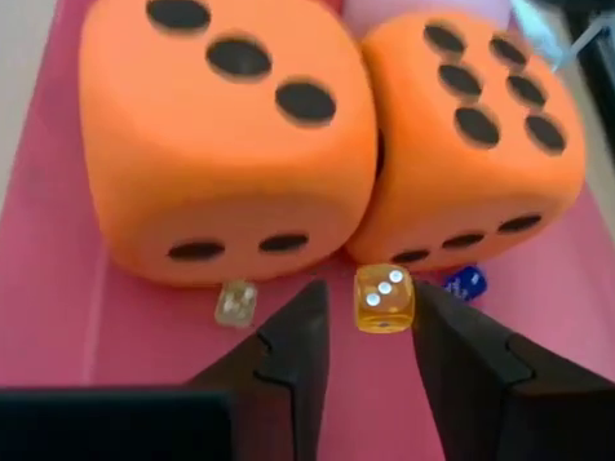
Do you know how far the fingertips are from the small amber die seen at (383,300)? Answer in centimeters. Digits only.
0.8

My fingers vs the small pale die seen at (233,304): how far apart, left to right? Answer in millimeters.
48 left

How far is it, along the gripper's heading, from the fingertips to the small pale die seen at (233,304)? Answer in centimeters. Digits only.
3.9

